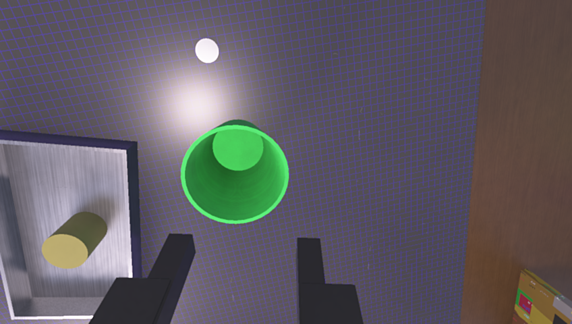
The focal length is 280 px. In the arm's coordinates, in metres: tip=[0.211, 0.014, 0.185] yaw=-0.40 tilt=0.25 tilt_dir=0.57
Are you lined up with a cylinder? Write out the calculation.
Cylinder: pixel (75, 240)
Where the gripper would land: (244, 136)
Error right in the image ≈ -0.171 m
Error up in the image ≈ -0.097 m
Image right, in the arm's axes = (cos(yaw), sin(yaw)) = (cos(-0.40), sin(-0.40)) = (0.921, -0.389)
Image up, in the arm's axes = (-sin(yaw), cos(yaw)) = (0.389, 0.921)
Move = error right × image right + error up × image up = -0.171 × (0.921, -0.389) + (-0.097) × (0.389, 0.921) = (-0.195, -0.023) m
Target = tip + move = (0.211, 0.014) + (-0.195, -0.023) = (0.016, -0.009) m
Distance to move = √((-0.195)² + (-0.023)²) = 0.196 m
Lined up (within 0.02 m)? 0.196 ≥ 0.02, so no
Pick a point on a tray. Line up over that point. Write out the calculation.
Tray: pixel (51, 202)
Where the gripper would land: (244, 136)
Error right in the image ≈ -0.213 m
Error up in the image ≈ -0.075 m
Image right, in the arm's axes = (cos(yaw), sin(yaw)) = (cos(-0.40), sin(-0.40)) = (0.921, -0.389)
Image up, in the arm's axes = (-sin(yaw), cos(yaw)) = (0.389, 0.921)
Move = error right × image right + error up × image up = -0.213 × (0.921, -0.389) + (-0.075) × (0.389, 0.921) = (-0.225, 0.014) m
Target = tip + move = (0.211, 0.014) + (-0.225, 0.014) = (-0.014, 0.028) m
Distance to move = √((-0.225)² + 0.014²) = 0.225 m
Lined up already (within 0.02 m)? 0.225 ≥ 0.02, so no
